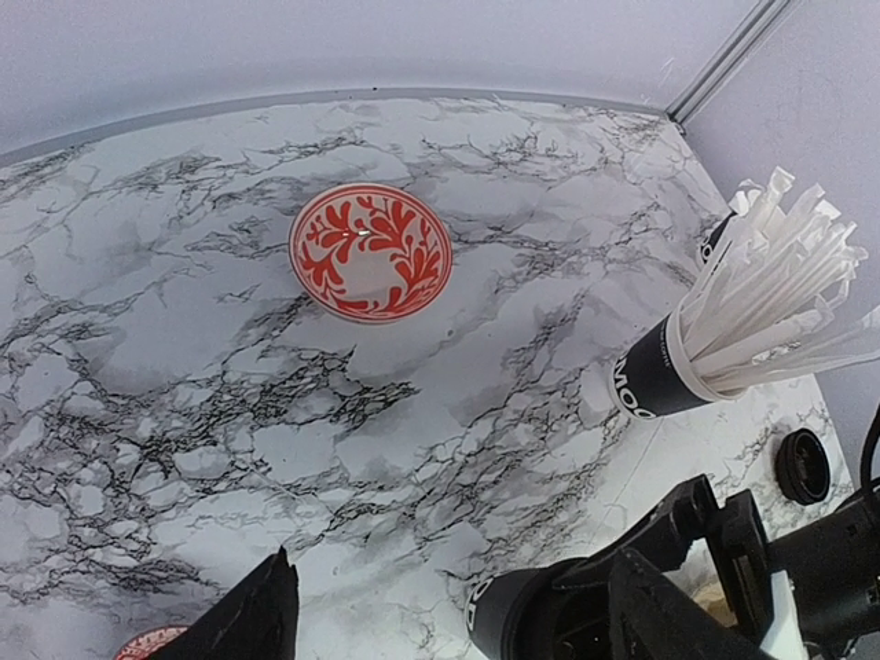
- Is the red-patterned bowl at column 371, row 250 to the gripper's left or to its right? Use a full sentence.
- With the gripper as reference, the red-patterned bowl at column 371, row 250 sits to the left.
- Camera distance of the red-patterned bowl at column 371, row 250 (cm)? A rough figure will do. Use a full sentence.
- The camera is separated from the red-patterned bowl at column 371, row 250 by 36 cm.
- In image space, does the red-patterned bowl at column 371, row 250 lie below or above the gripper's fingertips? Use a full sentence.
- The red-patterned bowl at column 371, row 250 appears above the gripper's fingertips in the 2D image.
